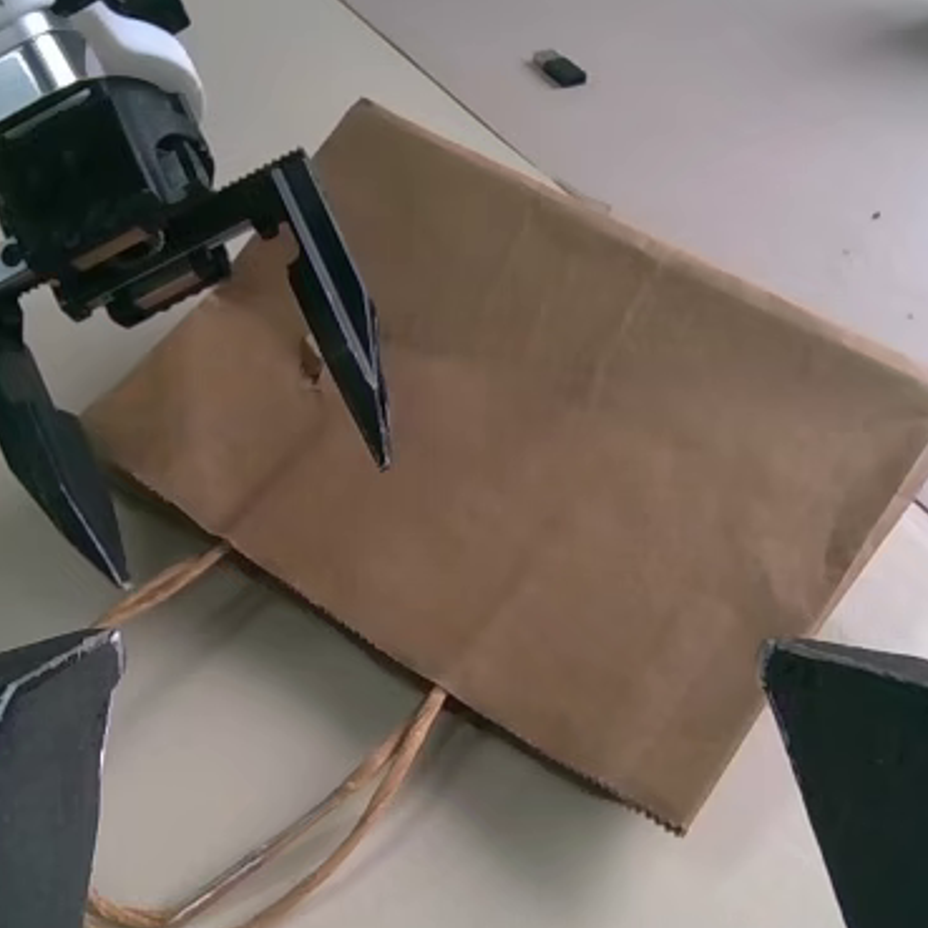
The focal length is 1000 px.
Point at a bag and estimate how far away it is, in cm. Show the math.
Pixel: (632, 506)
Endpoints: (374, 648), (642, 237)
Size in pixels = √((642 - 374)² + (648 - 237)²) = 491 px
Actual size ≈ 13.8 cm
Depth = focal length × actual size / size in pixels = 1000 × 13.8 / 491 = 28.1 cm
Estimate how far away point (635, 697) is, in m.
0.238
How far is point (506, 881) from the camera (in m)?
0.227
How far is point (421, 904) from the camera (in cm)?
22.4
